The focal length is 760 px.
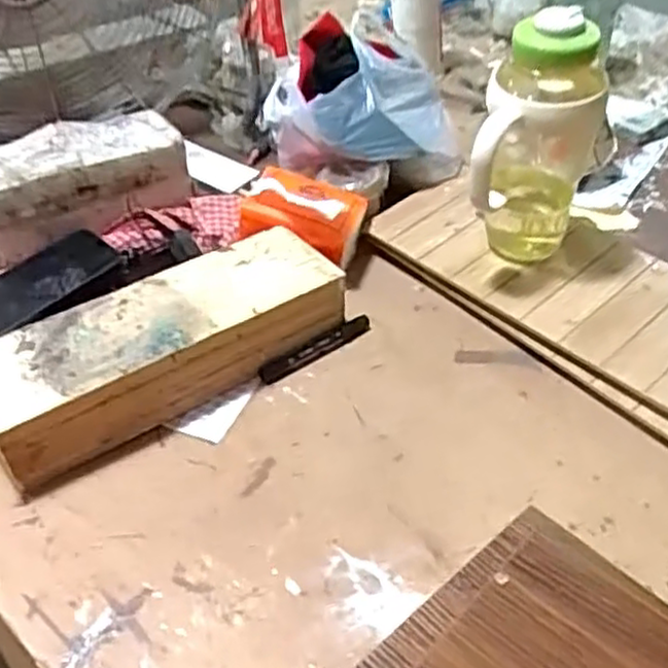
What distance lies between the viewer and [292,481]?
63.7cm

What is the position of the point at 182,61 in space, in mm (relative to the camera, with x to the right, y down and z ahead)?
(-206, -372, 1047)

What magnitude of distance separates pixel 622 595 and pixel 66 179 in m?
0.66

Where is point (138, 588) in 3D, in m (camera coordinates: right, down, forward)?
(-0.145, 0.189, 0.555)

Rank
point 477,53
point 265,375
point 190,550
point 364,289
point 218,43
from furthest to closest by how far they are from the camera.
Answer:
point 477,53, point 218,43, point 364,289, point 265,375, point 190,550

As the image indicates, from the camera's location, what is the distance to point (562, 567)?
53.0 centimetres

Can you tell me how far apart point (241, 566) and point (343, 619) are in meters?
0.09

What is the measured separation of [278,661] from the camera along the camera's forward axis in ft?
1.69

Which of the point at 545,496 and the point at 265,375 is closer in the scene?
the point at 545,496

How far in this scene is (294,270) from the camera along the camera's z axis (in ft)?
2.44

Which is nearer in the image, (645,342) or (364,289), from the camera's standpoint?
(645,342)

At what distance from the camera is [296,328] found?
0.73 metres

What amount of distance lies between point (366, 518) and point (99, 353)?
262 mm

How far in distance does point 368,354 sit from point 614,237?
0.32 meters

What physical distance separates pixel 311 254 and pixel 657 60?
0.68m

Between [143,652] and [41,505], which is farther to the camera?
[41,505]

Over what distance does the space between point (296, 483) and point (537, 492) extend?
0.20 metres

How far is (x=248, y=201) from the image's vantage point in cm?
81.6

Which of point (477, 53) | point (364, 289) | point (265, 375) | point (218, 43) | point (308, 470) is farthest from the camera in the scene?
point (477, 53)

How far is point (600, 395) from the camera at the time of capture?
0.69m

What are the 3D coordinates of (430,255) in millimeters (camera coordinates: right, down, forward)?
(105, -84, 821)

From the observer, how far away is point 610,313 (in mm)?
732

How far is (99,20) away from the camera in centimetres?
94.0
